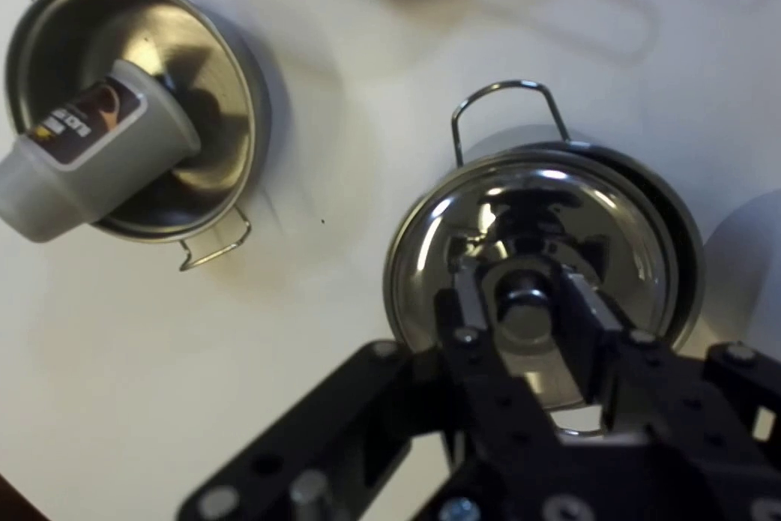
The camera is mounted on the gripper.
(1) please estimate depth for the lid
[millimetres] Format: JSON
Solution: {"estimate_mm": 177}
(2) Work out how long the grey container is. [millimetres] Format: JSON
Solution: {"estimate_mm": 73}
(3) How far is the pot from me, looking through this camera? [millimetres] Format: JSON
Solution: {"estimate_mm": 182}
